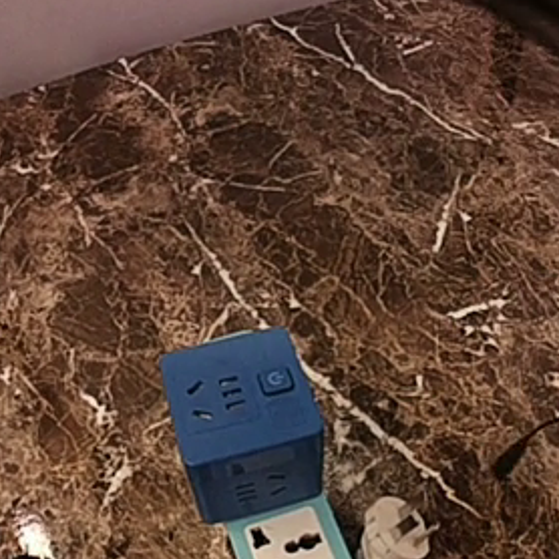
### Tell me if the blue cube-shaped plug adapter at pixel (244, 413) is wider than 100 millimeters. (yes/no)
no

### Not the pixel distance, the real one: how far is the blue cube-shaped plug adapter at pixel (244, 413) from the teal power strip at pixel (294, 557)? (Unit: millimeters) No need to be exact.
75 millimeters

